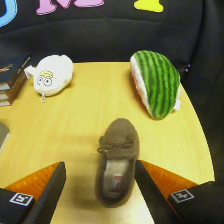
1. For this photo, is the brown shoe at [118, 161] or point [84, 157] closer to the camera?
The brown shoe at [118, 161] is nearer the lens.
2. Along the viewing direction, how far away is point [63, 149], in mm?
Somewhere near 357 mm.
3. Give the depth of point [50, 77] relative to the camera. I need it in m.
0.454 m from the camera.
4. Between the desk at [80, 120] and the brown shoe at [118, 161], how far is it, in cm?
I get 21.8 cm.
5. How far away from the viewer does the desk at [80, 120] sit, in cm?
Roughly 42.6 cm from the viewpoint.
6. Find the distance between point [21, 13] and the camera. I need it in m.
Looks like 0.461 m.
